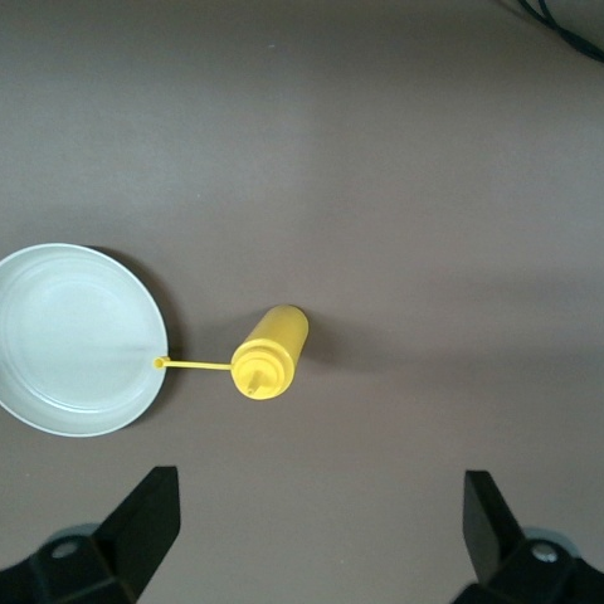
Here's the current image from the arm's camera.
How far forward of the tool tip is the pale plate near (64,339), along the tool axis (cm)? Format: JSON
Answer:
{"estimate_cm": 33.8}
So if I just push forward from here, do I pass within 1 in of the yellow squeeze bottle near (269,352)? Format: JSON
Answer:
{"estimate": false}
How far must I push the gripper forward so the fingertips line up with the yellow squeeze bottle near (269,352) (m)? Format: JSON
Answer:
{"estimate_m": 0.199}
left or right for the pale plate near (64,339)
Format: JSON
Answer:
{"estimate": "left"}
